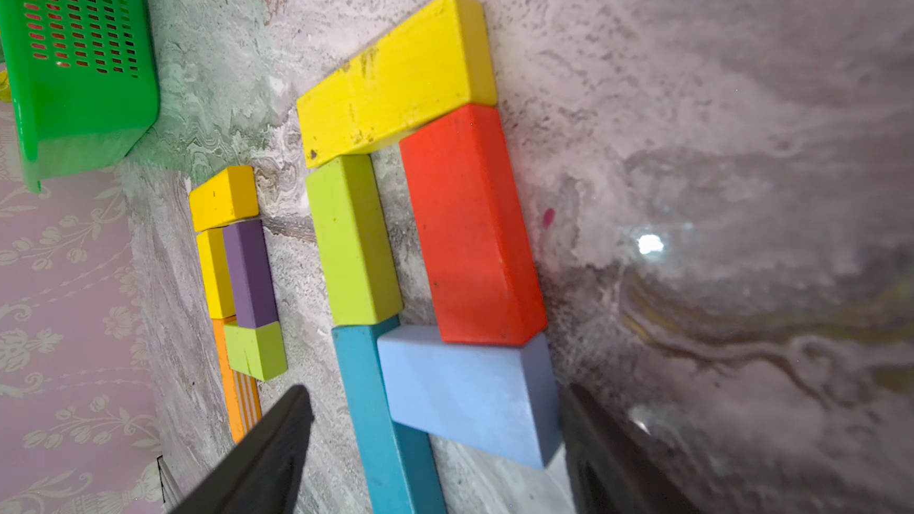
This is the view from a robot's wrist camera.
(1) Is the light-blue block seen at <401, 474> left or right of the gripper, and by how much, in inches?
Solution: 0.5 inches to the left.
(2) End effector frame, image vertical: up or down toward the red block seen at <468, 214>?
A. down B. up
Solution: B
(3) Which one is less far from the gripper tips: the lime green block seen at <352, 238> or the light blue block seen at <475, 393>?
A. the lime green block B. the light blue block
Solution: B
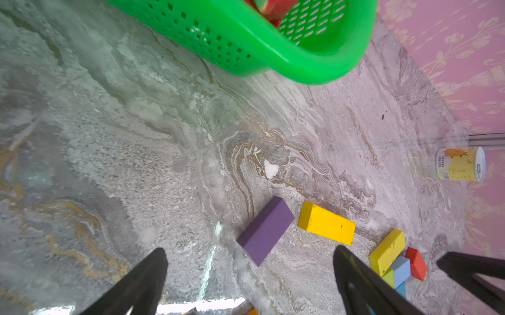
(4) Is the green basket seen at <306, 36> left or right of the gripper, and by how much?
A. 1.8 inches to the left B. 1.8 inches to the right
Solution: B
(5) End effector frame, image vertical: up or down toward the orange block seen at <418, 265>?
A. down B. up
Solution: A
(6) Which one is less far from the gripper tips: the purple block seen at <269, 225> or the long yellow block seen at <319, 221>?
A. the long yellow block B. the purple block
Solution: B
